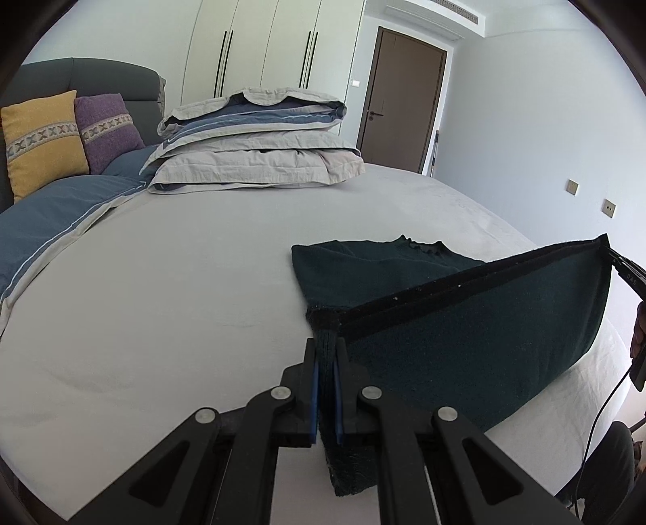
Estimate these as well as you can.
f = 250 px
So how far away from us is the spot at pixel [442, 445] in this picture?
2.1 in
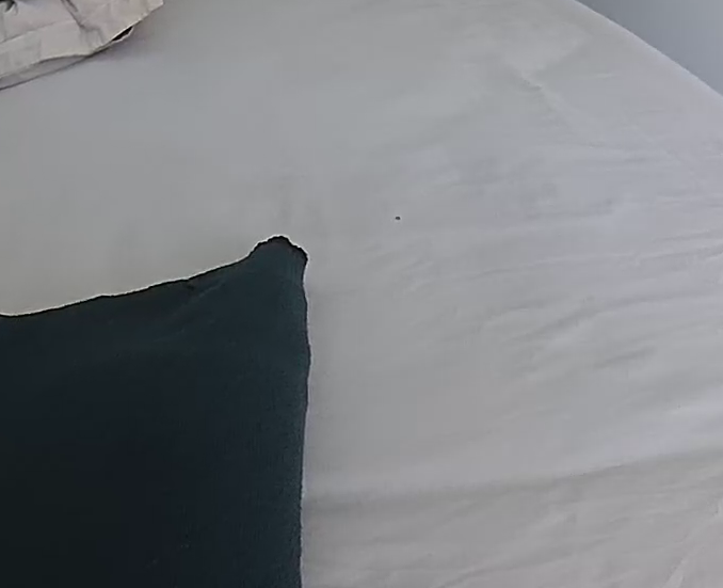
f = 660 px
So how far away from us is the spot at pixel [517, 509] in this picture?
12.0 in
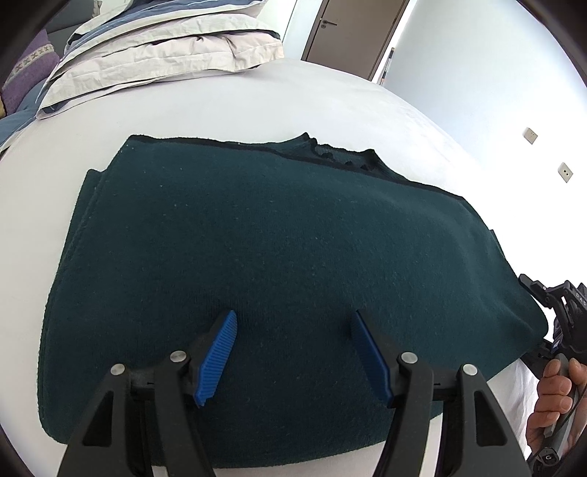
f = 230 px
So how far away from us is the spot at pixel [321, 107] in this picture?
15.5 in
